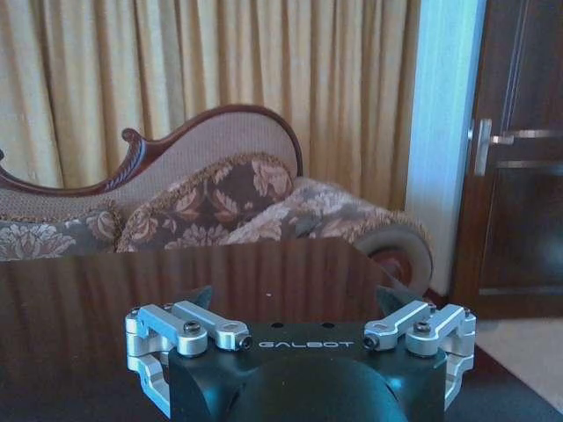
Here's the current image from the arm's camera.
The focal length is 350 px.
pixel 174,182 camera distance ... 5.1 ft
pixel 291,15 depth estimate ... 6.9 ft
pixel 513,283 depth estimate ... 5.6 ft
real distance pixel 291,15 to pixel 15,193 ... 5.8 ft
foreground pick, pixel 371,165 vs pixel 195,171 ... Pixel 195,171
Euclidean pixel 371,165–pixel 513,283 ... 3.8 ft
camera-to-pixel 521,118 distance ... 4.9 ft
